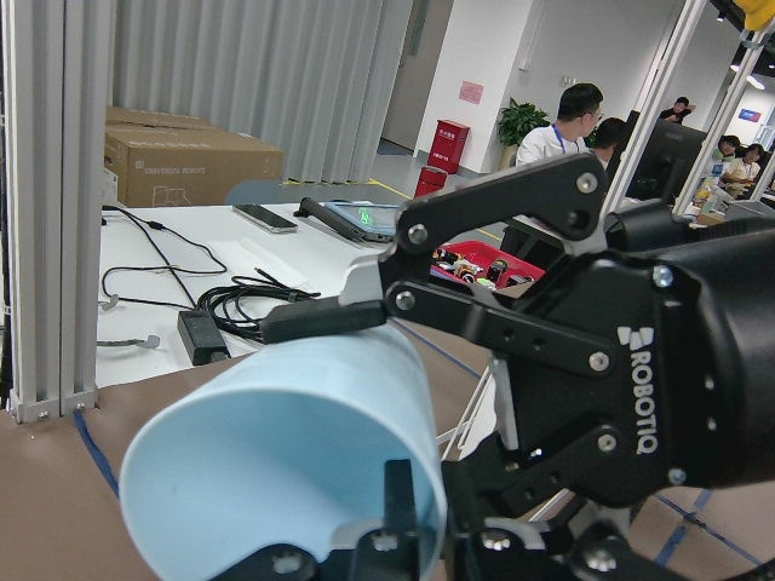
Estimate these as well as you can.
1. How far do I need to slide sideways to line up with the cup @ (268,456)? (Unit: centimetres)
left 5.3
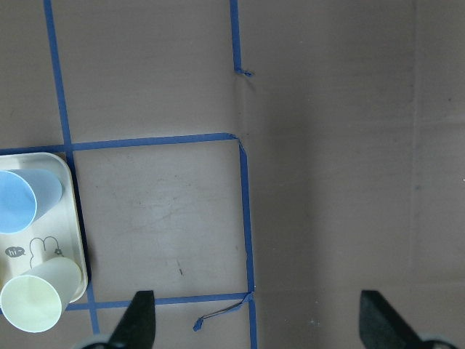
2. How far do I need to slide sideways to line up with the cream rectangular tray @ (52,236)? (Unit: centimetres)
left 27.6
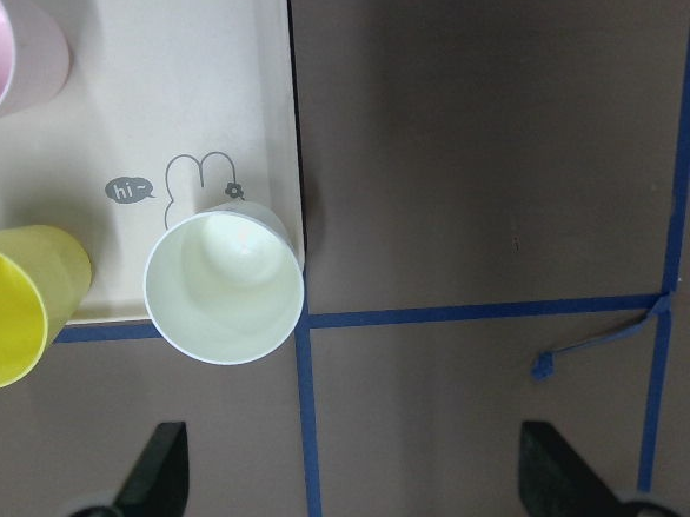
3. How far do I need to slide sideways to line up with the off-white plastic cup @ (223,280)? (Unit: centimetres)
left 7.3
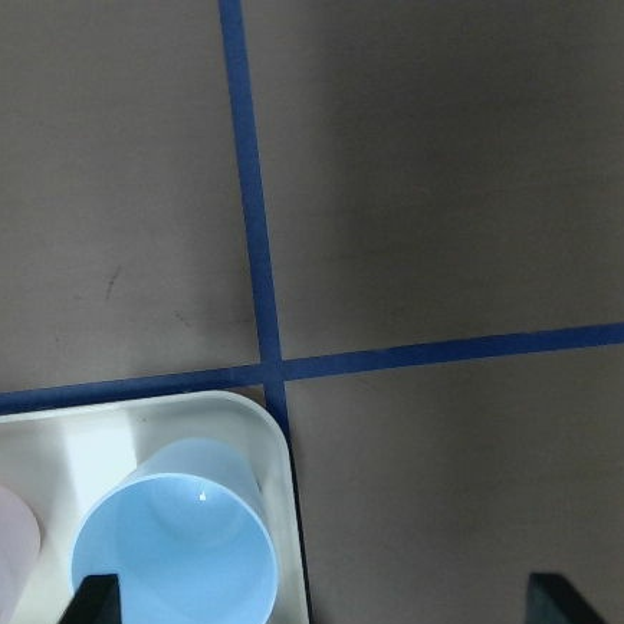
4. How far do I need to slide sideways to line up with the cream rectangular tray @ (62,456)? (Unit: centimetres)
left 11.7
